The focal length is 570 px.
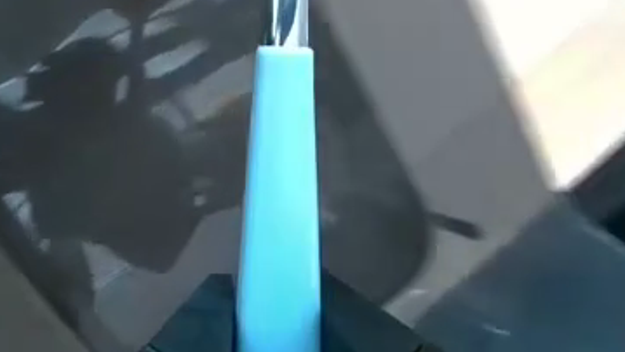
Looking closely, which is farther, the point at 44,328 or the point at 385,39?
the point at 385,39

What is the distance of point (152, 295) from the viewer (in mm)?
172

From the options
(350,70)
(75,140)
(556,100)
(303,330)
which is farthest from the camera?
(556,100)

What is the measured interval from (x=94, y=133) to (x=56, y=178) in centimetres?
1.7

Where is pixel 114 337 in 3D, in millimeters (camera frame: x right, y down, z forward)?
(-63, 51, 170)

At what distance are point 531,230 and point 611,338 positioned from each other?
68 mm

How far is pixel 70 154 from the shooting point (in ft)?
0.508

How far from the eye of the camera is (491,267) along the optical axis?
0.732ft

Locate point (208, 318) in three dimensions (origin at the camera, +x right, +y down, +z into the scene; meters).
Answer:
(-0.015, 0.021, 0.080)

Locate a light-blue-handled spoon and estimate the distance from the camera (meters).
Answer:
[281, 284], 0.087 meters

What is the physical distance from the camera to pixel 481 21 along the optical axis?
0.201 metres

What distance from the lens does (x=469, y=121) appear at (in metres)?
0.207

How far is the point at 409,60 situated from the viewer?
194mm

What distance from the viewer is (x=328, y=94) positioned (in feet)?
0.604

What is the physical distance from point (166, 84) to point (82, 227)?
0.162 ft

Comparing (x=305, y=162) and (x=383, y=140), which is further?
(x=383, y=140)

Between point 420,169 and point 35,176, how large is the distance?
0.126m

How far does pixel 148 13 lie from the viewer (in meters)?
0.157
